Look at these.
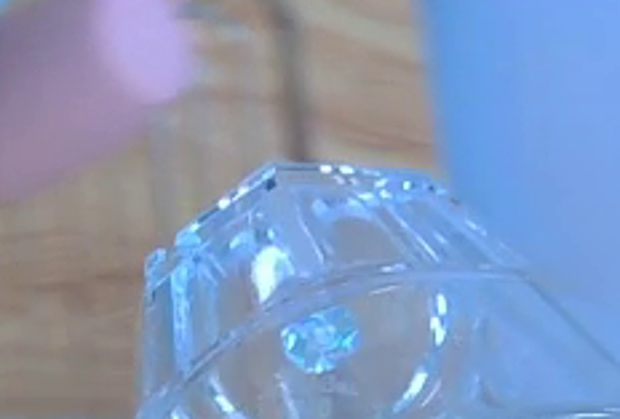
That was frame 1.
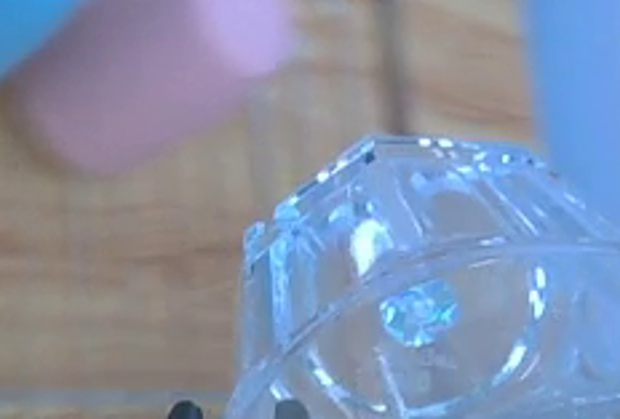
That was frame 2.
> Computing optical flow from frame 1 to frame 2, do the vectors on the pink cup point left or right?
right
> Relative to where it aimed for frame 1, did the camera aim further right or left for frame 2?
left
